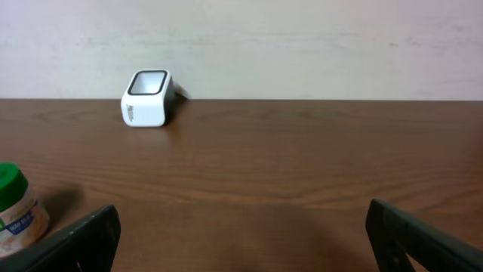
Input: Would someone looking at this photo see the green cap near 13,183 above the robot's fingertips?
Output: yes
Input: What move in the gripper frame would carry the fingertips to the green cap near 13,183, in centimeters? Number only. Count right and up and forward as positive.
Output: [-23.3, -7.9, 13.3]
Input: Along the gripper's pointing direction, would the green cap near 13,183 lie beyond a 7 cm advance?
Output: yes
